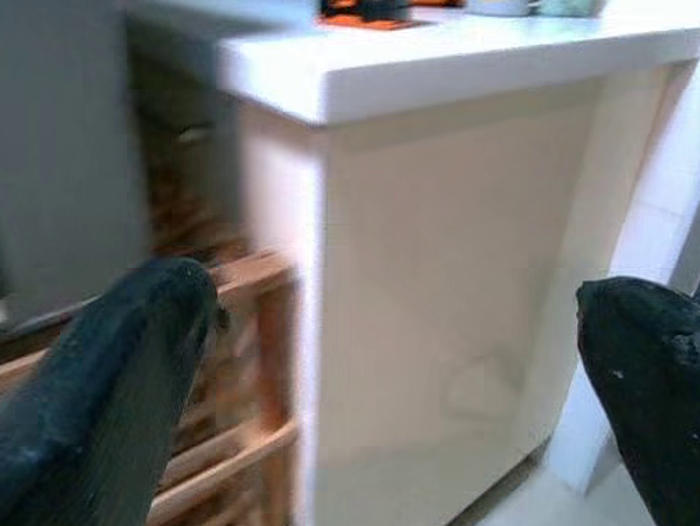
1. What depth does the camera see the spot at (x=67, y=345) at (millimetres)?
68mm
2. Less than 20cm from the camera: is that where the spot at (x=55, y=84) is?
No
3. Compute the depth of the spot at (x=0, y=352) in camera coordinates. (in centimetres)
35.6cm
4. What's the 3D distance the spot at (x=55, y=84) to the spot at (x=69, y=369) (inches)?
12.0in
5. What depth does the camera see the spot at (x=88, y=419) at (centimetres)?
6.1cm
